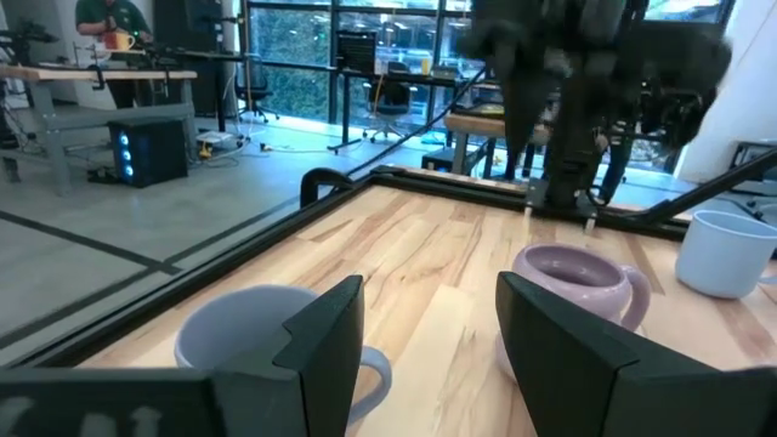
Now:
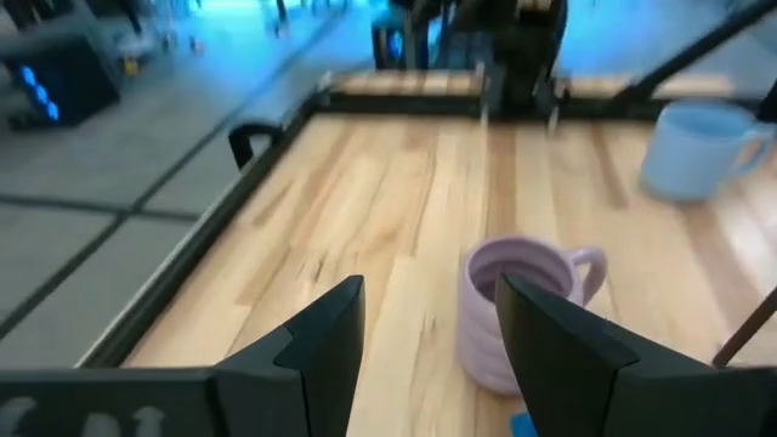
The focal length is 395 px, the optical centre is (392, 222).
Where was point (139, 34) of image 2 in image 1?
[221, 133]
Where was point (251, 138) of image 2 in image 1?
[319, 185]
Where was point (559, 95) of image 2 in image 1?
[597, 203]
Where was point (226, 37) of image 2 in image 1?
[292, 147]
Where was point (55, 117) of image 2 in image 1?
[129, 176]
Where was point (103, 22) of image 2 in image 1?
[198, 119]
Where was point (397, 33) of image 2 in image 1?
[444, 168]
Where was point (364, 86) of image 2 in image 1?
[423, 173]
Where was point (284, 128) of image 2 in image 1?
[351, 179]
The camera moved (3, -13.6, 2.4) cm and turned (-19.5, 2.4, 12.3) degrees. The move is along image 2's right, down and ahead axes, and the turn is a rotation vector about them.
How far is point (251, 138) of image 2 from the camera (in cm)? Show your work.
In image 1: (319, 185)
Lens distortion: small
Without the rotation = (319, 185) rotated by (19.5, -2.4, -12.3) degrees = (272, 60)
Shift in y = 60 - 138 = -78 px
Pixels from centre = 60 - 222 = -162 px
Depth = (focal length * move down - pixels from centre * move ahead) / shift = (395 * (-13.6) - (-162) * 2.4) / (-78) = (-5372 - (-388.8)) / (-78) = -4983.2 / (-78) = 63.9 cm
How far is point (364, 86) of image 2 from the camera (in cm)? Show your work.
In image 1: (423, 173)
Lens distortion: small
Without the rotation = (423, 173) rotated by (19.5, -2.4, -12.3) degrees = (381, 21)
Shift in y = 21 - 86 = -65 px
Pixels from centre = 21 - 222 = -201 px
Depth = (focal length * move down - pixels from centre * move ahead) / shift = (395 * (-13.6) - (-201) * 2.4) / (-65) = (-5372 - (-482.4)) / (-65) = -4889.6 / (-65) = 75.2 cm
